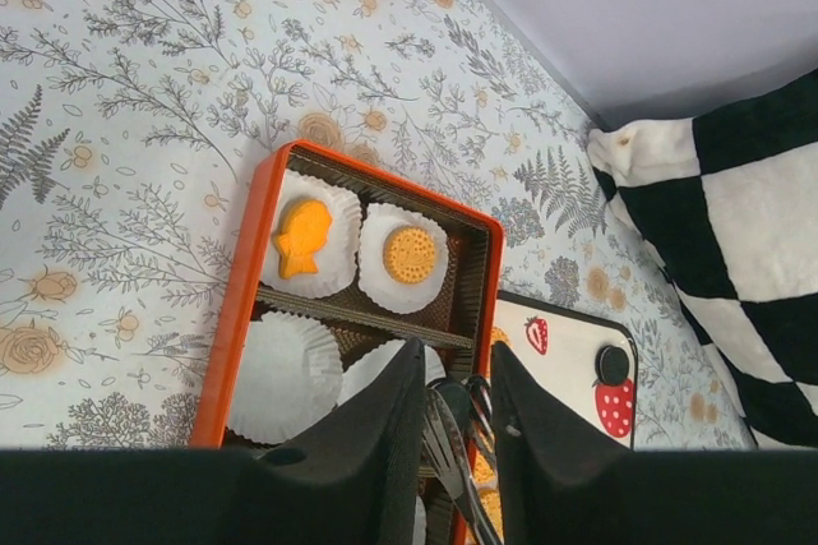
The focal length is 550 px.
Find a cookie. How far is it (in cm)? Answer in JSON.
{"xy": [410, 258], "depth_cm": 46.4}
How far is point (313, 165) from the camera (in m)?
0.39
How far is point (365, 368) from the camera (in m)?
0.42
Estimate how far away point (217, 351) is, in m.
0.36
